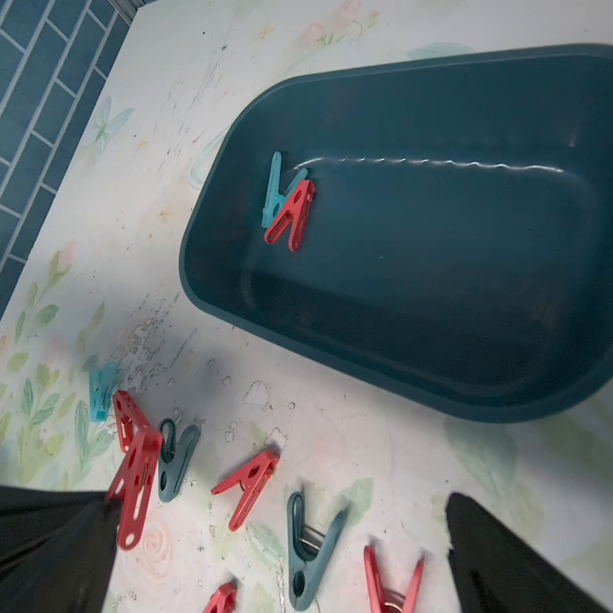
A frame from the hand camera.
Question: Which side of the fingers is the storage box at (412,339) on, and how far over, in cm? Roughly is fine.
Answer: Right by 9 cm

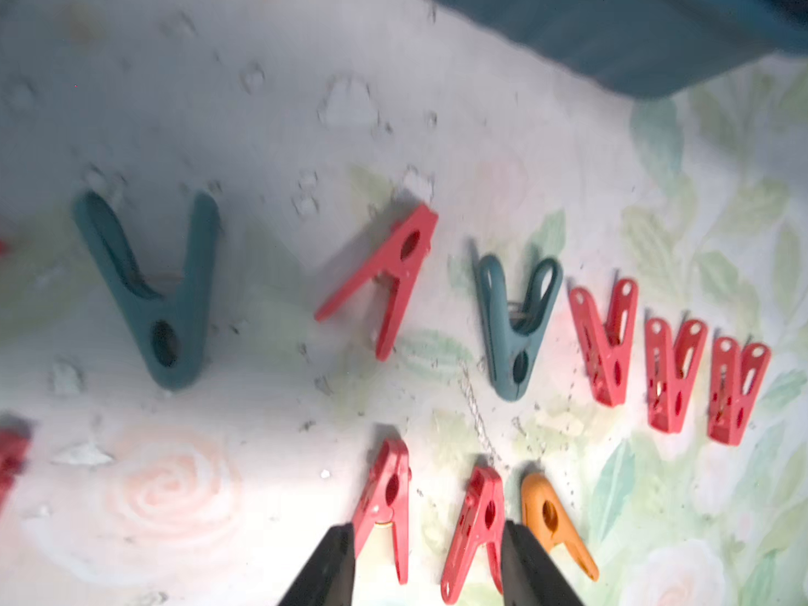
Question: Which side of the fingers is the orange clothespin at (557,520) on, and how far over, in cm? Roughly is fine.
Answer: Right by 6 cm

